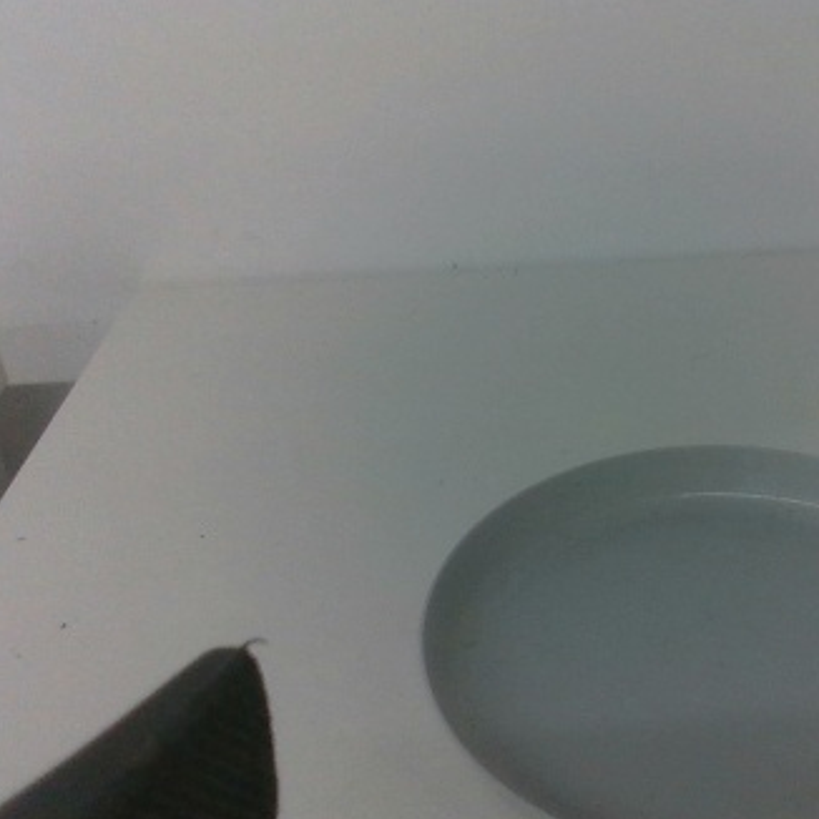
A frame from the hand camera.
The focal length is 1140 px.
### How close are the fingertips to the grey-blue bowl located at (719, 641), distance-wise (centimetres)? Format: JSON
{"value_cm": 24.8}

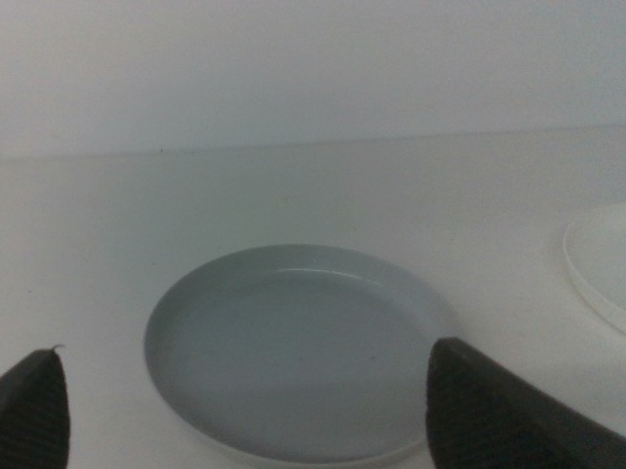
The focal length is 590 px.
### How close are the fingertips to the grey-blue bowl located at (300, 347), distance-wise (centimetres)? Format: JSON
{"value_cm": 24.7}

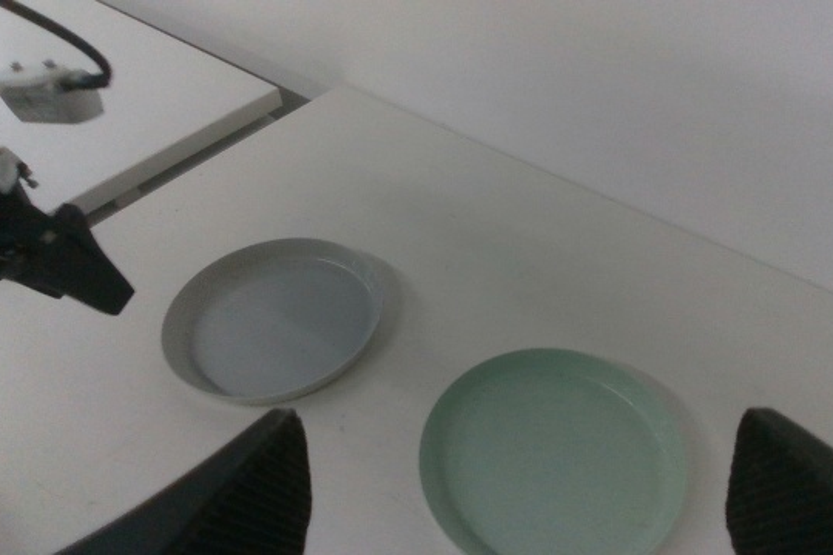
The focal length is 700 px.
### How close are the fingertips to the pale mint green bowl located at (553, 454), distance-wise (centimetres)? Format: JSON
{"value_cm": 41.2}

